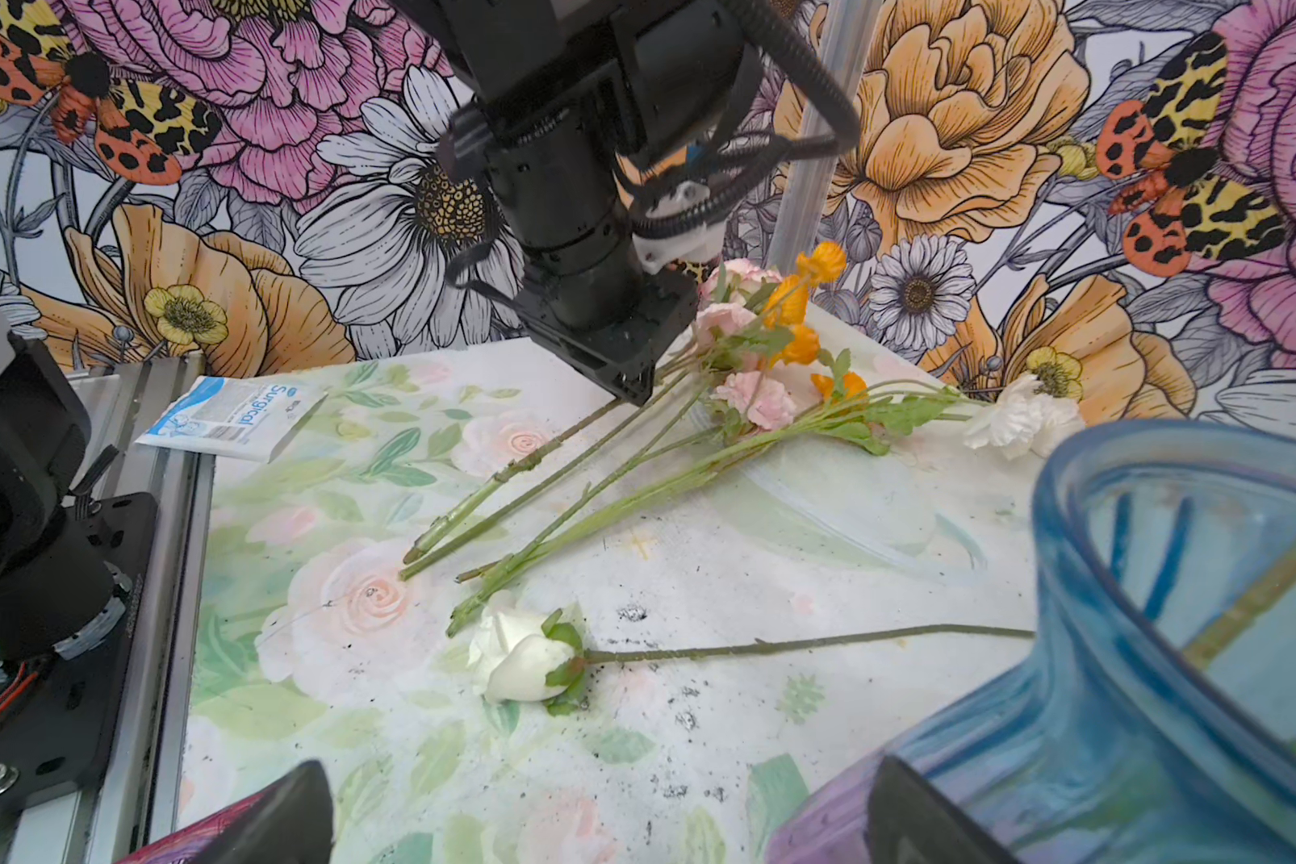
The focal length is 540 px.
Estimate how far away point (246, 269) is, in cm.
51.7
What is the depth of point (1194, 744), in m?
0.075
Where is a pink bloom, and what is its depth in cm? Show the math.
Location: (756, 395)
Opposite edges: (729, 375), (791, 421)
Span in pixels = sqrt((791 - 729)^2 + (421 - 375)^2) = 77 px
True span: about 6.8 cm
Distance from the camera = focal length * true span / span in pixels = 540 * 6.8 / 77 = 47.7 cm
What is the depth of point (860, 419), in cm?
48.6
